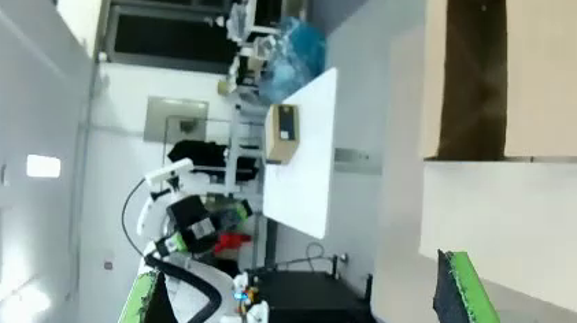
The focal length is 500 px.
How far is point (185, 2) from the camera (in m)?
5.685
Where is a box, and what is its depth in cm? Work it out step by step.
Location: (283, 119)
Edges: (281, 104), (281, 163)
Size in the image = 163 - 104 = 59 px
True size ≈ 24.6 cm
Distance = focal length × true size / size in the image = 500 × 24.6 / 59 = 208.5 cm
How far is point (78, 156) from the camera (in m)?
5.259
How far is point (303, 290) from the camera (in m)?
2.929
